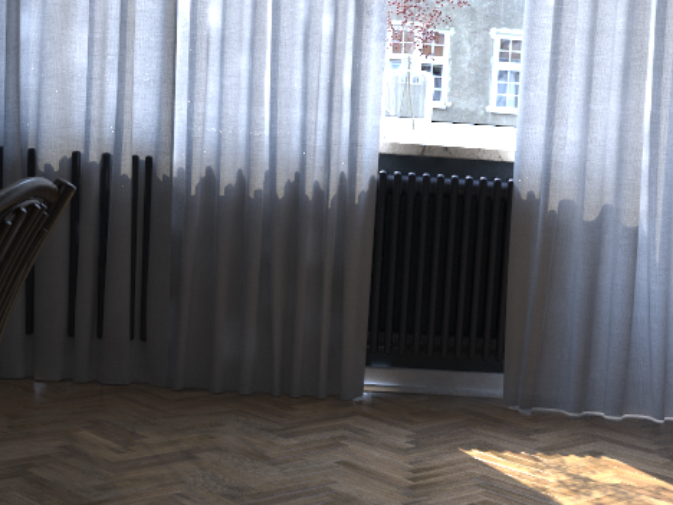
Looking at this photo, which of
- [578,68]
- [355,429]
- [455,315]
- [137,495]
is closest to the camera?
[137,495]

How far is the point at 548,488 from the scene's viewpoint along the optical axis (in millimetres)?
3217

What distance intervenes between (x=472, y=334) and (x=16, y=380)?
4.83 feet

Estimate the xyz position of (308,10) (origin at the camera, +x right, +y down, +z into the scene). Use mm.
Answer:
(-82, -747, 4016)

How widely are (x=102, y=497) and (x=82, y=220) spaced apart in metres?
1.35

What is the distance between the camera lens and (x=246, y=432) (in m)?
3.67

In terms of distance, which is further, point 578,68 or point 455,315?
point 455,315

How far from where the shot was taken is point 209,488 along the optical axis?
3.12 metres

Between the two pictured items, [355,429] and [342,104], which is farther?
[342,104]

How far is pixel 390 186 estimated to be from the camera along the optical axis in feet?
13.6

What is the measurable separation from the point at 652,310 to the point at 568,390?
375mm

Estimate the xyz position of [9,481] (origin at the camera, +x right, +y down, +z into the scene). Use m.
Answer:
(-0.77, 0.55, 3.12)

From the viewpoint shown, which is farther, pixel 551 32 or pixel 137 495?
pixel 551 32

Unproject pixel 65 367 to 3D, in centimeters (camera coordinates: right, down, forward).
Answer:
(-87, 38, 425)

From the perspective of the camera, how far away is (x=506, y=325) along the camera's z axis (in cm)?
412

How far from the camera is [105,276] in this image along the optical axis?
4.17 meters

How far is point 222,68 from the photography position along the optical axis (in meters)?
4.05

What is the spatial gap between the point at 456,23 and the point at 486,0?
13 cm

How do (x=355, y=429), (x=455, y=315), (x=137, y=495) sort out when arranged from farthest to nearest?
(x=455, y=315)
(x=355, y=429)
(x=137, y=495)

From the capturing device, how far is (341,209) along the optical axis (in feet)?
13.5

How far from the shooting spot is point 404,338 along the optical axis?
13.6 ft

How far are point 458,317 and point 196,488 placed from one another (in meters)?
1.30

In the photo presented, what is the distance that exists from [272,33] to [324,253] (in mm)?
699
